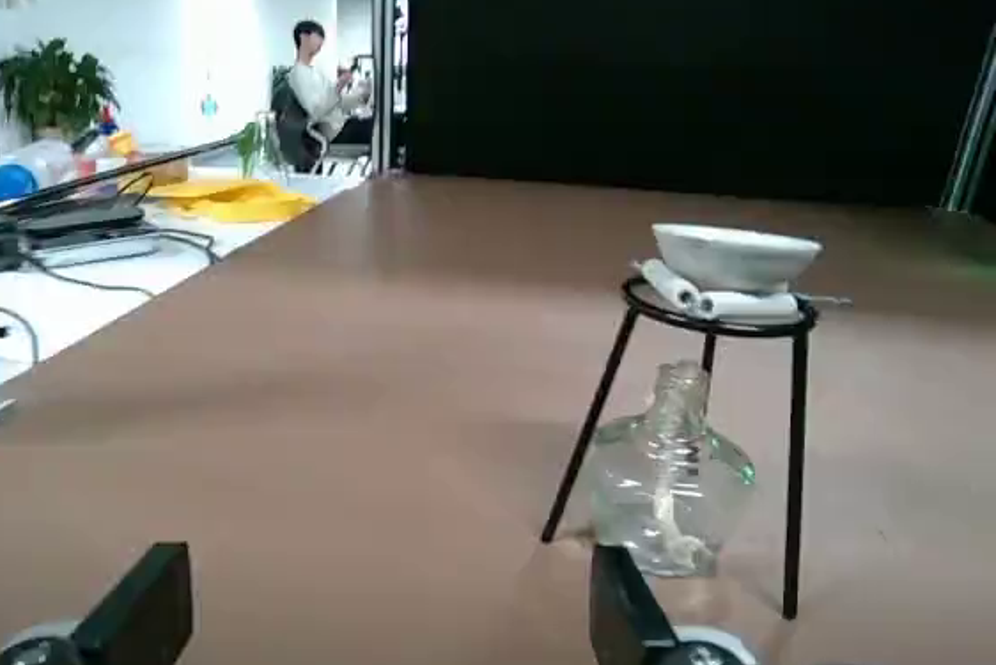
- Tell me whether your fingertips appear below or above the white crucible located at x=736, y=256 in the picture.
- below
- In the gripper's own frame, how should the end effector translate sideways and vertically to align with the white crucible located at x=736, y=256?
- right 123mm / up 65mm
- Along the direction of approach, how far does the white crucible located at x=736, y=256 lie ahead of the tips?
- 119mm
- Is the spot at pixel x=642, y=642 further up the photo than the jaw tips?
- no
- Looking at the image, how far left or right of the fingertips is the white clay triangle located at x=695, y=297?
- right 110mm
